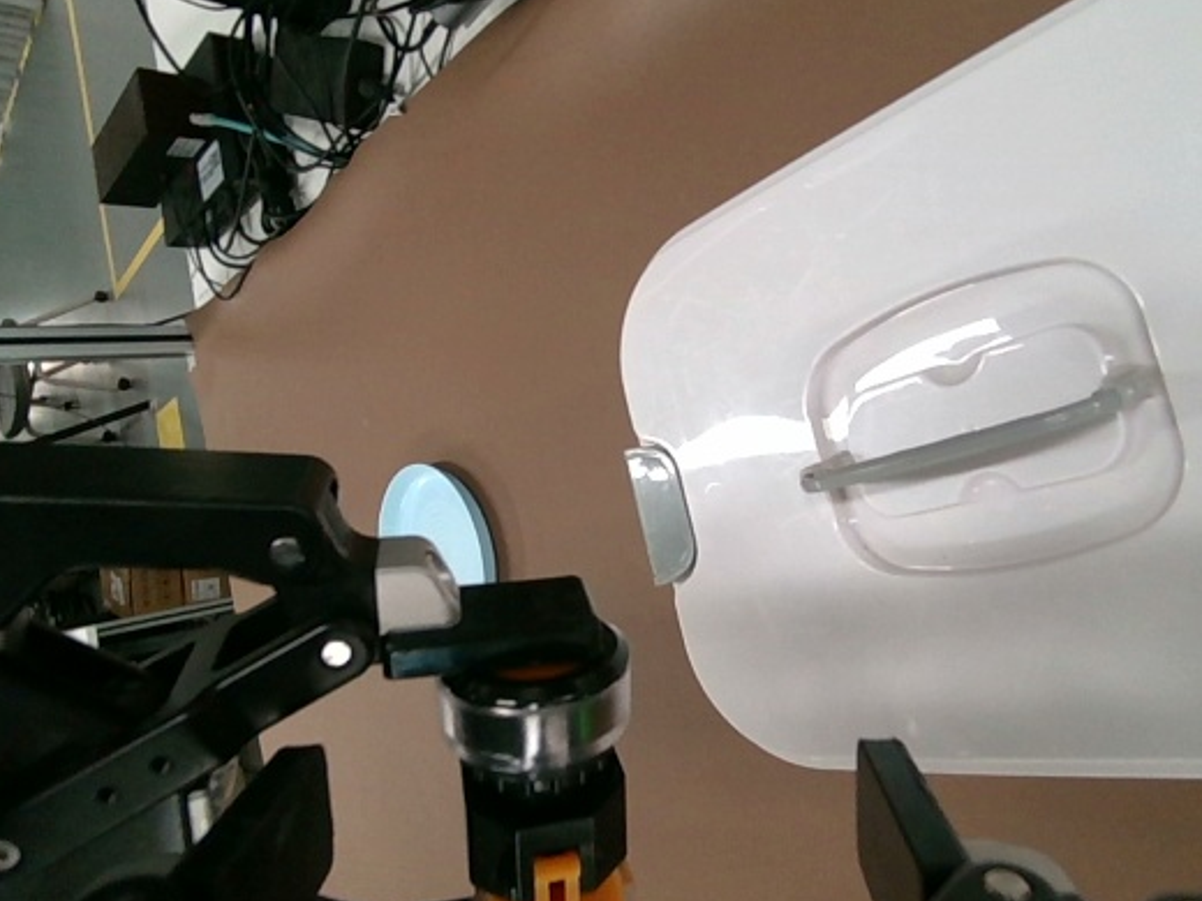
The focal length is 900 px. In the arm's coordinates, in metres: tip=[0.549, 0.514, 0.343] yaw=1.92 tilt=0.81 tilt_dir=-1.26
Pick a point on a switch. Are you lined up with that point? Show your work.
Switch: at (544, 802)
Where the gripper would land if lowered straight down: (1032, 571)
Error right in the image: about -0.012 m
Error up in the image: about -0.013 m
Image right, in the arm's axes = (cos(yaw), sin(yaw)) = (cos(1.92), sin(1.92)) = (-0.342, 0.940)
Image up, in the arm's axes = (-sin(yaw), cos(yaw)) = (-0.940, -0.342)
Move = error right * image right + error up * image up = -0.012 * (-0.342, 0.940) + (-0.013) * (-0.940, -0.342) = (0.016, -0.007) m
New position = tip + move = (0.549, 0.514) + (0.016, -0.007) = (0.565, 0.507) m
Length of the move = sqrt(0.016^2 + (-0.007)^2) = 0.017 m
Lined up (within 0.02 m)? 0.017 < 0.02, so yes
